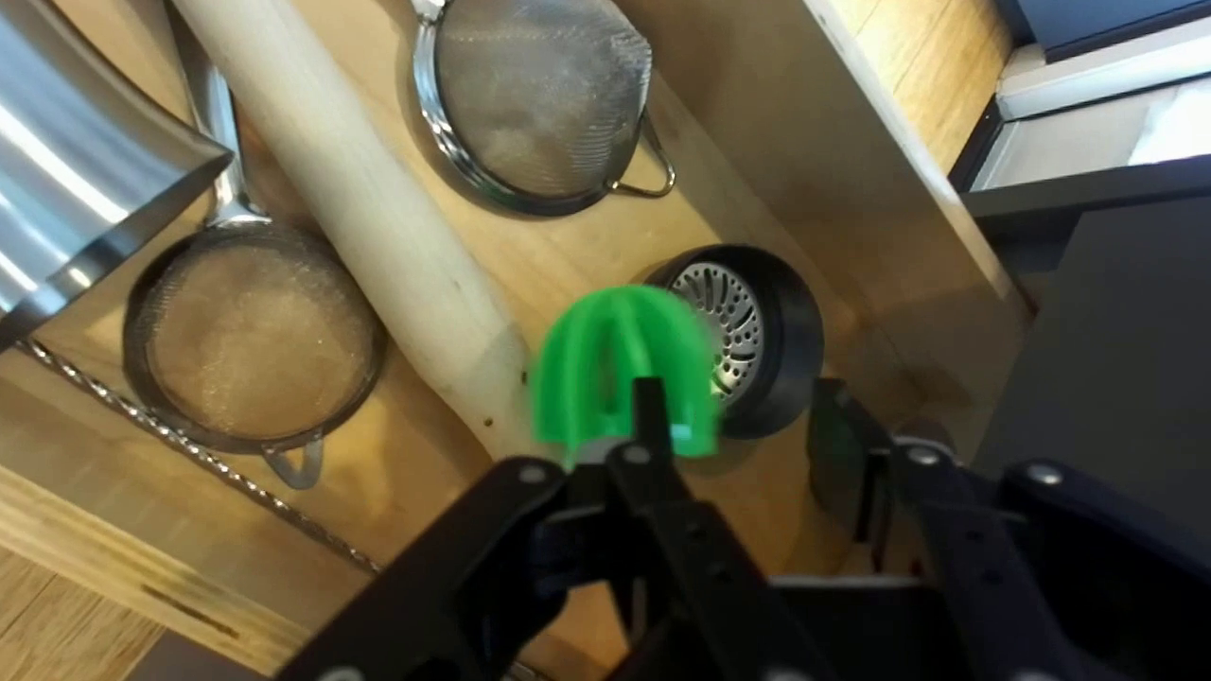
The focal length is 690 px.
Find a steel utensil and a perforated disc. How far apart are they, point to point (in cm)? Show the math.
Steel utensil: at (85, 161), depth ≈ 14.4 cm
Perforated disc: at (744, 331), depth ≈ 31.6 cm
Difference in the image plane ≈ 17.3 cm
Depth difference = 31.6 − 14.4 = 17.2 cm
Total distance = √(difference in the image plane² + depth difference²) = √(17.3² + 17.2²) = 24.4 cm
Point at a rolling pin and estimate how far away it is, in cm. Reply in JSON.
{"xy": [379, 199], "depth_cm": 21.1}
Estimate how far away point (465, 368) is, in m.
0.23
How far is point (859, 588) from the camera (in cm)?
9.4
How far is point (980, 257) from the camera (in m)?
0.29
